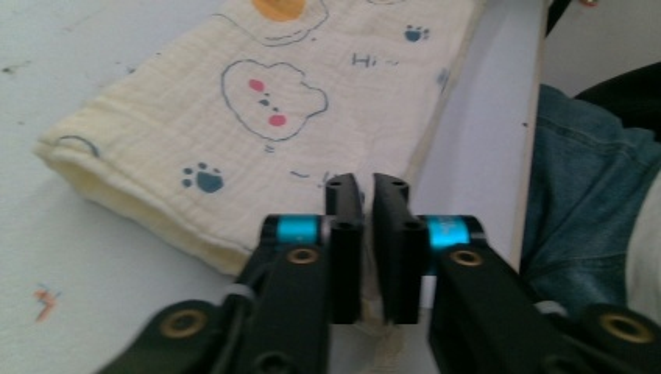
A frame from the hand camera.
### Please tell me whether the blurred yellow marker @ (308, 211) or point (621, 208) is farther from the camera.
I don't see any blurred yellow marker in this image.

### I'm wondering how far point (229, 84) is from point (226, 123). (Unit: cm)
Straight-line distance, point (226, 123) to point (229, 84): 2.5 centimetres.

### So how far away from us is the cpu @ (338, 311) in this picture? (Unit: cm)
I can't spot any cpu.

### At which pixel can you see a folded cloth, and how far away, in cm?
(258, 117), 16.1 centimetres

